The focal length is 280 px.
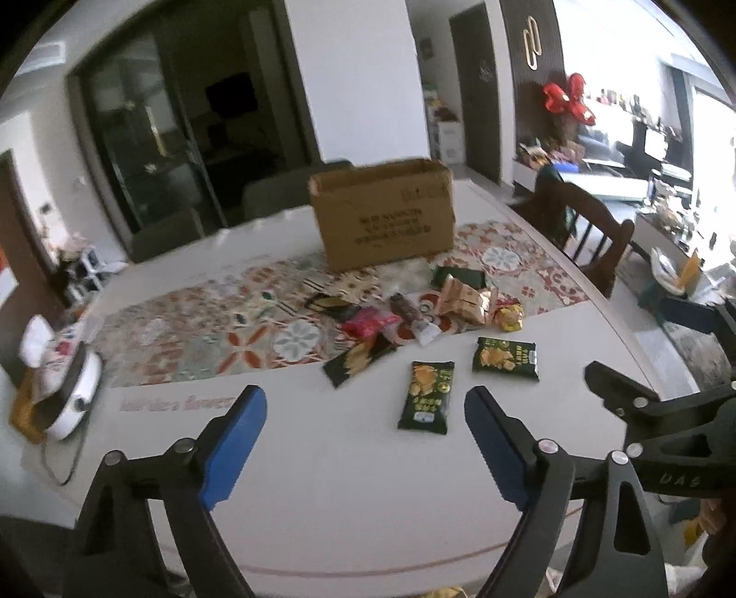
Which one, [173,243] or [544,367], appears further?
[173,243]

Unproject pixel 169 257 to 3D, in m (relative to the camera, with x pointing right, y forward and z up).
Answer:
(-0.660, 0.779, 0.188)

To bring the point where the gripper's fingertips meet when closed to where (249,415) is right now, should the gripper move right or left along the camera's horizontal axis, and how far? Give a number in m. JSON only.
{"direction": "left", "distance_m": 0.043}

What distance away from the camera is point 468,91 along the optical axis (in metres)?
2.388

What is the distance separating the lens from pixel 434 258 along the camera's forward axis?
49.0 cm

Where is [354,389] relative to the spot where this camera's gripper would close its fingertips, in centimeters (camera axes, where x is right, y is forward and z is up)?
(-1.1, 19.5, -5.6)

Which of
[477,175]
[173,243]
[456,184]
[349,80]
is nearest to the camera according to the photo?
[456,184]

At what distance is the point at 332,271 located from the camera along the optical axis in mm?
494

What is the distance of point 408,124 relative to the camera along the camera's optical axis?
1267mm

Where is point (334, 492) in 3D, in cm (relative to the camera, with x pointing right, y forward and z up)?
(-3.0, 23.8, -17.8)

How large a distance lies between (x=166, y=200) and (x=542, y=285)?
203.5 cm

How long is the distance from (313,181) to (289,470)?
0.471 meters

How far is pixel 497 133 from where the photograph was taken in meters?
2.229

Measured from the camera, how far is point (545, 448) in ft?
0.215

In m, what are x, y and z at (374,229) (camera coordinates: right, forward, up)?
(0.016, 0.447, 0.135)

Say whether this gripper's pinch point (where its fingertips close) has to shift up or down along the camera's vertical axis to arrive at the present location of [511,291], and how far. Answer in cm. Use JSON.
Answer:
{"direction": "up", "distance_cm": 6.8}

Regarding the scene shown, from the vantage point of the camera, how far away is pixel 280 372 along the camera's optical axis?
0.363 meters

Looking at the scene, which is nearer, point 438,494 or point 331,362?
point 438,494

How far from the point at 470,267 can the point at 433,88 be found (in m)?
4.143

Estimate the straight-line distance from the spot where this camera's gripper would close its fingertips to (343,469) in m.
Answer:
0.177

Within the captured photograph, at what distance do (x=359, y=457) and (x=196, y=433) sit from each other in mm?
223

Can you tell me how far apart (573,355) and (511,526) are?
228 mm

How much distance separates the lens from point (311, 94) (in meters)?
1.097

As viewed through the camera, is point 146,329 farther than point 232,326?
Yes

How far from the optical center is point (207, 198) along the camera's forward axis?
1.475 meters

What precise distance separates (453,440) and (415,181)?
36.1 cm

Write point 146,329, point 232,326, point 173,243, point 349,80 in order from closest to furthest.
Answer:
point 232,326 → point 146,329 → point 173,243 → point 349,80
